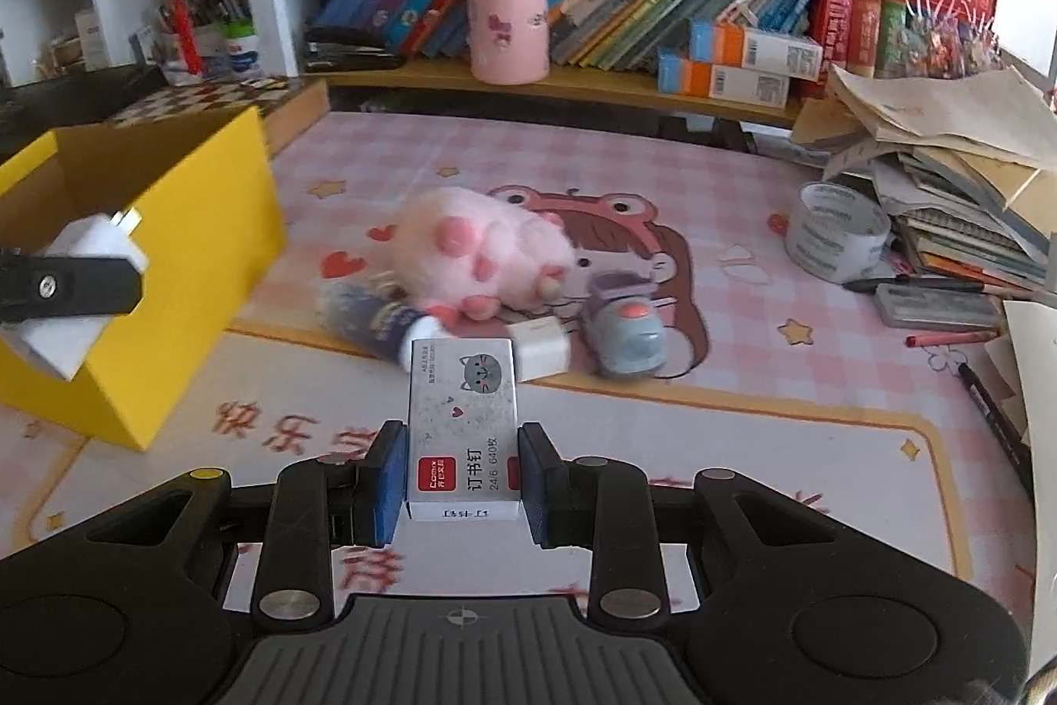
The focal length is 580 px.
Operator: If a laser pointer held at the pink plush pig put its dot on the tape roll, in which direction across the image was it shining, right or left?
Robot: right
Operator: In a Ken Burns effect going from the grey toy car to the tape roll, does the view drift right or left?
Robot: right
